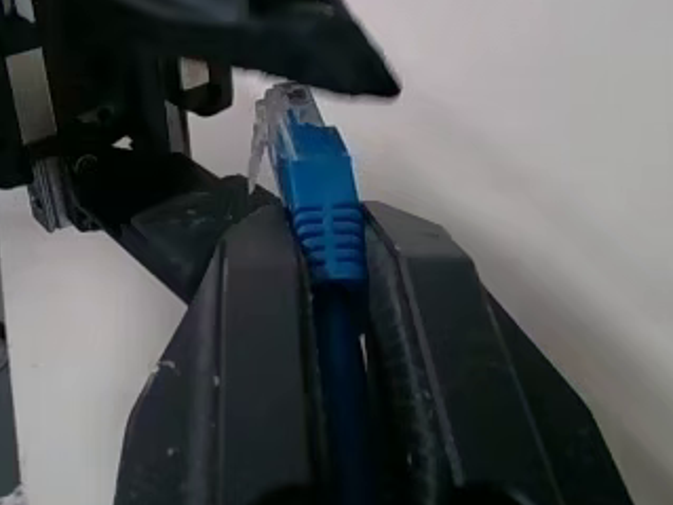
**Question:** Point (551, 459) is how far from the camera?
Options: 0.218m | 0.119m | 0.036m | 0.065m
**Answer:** 0.065m

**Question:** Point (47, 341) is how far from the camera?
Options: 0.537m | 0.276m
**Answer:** 0.276m

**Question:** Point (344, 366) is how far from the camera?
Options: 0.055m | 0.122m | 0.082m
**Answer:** 0.082m

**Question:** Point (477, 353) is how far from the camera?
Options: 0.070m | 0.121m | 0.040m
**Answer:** 0.070m

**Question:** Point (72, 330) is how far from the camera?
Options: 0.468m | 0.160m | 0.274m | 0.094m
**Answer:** 0.274m

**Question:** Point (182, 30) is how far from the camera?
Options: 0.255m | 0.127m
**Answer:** 0.127m

